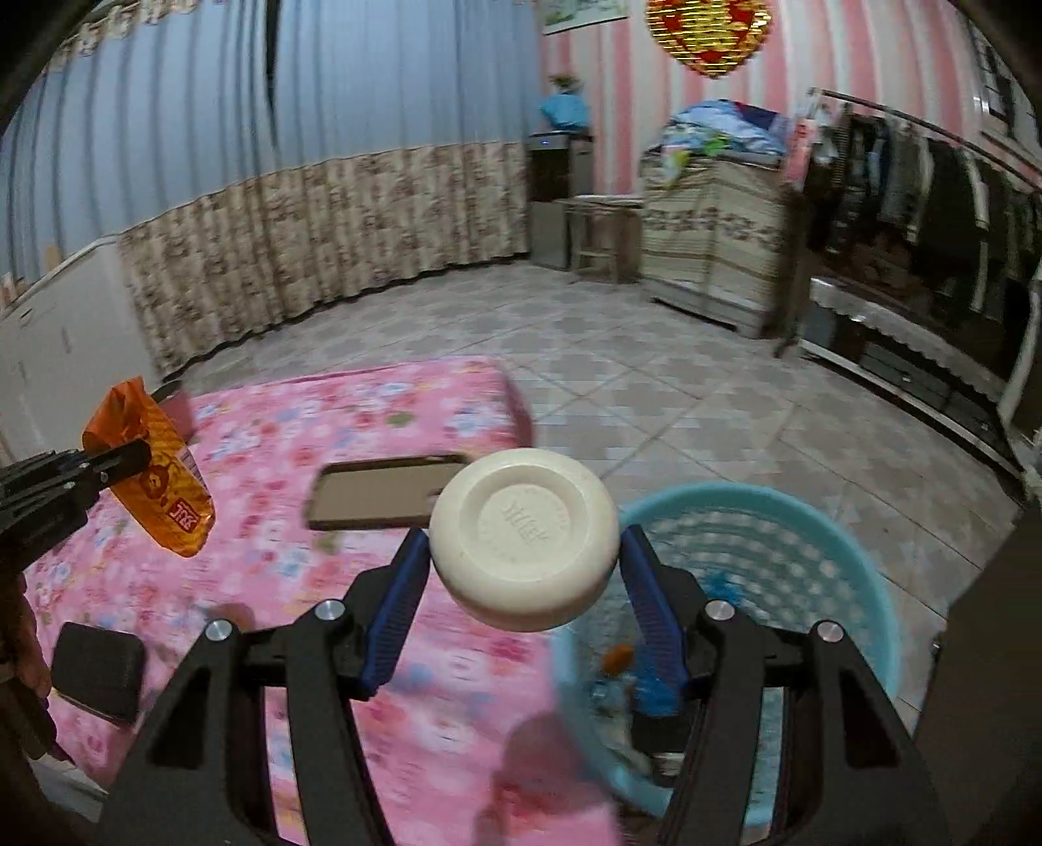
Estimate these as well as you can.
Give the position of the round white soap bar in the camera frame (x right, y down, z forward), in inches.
[0.0, 1.3, 4.5]
